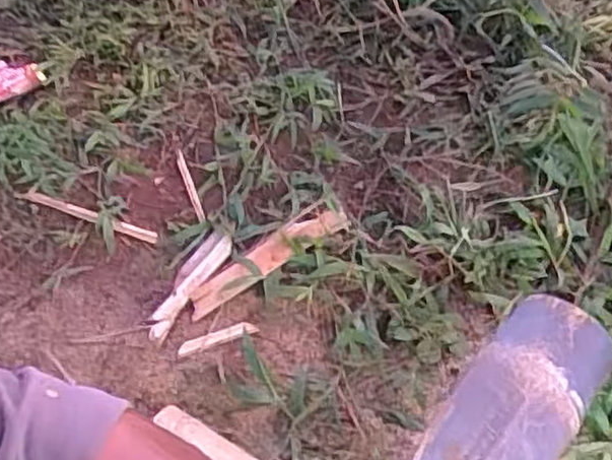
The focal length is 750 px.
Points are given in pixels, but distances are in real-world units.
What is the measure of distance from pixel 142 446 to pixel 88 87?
0.688m

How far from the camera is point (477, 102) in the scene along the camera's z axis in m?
0.999

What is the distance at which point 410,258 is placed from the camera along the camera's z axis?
87.8 centimetres

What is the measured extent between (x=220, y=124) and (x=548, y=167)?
41.4 cm

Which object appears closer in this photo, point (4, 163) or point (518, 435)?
point (518, 435)

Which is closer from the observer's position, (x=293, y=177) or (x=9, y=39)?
(x=293, y=177)

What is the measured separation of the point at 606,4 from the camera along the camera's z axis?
116.9 centimetres

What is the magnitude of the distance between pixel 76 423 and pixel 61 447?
0.047ft

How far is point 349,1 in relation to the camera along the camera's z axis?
1.107 metres

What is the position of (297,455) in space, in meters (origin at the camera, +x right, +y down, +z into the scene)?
(-0.008, 0.220, 0.742)

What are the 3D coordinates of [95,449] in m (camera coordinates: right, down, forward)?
(-0.113, 0.118, 0.408)

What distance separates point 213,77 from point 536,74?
1.429ft

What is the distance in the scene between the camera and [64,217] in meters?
0.895

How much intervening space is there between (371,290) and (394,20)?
438 mm

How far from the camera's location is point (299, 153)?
37.42 inches

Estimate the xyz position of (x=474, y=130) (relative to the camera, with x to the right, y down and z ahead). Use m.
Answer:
(0.218, -0.129, 0.977)

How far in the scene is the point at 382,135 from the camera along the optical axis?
0.973 metres

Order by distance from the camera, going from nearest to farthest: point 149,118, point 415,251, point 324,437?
point 324,437 → point 415,251 → point 149,118

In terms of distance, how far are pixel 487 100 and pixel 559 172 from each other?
14.3 centimetres

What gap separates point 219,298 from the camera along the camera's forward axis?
84.6 centimetres

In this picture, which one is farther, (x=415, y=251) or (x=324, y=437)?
(x=415, y=251)

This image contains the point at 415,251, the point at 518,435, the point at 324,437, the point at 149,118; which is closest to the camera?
the point at 518,435

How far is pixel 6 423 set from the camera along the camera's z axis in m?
0.396
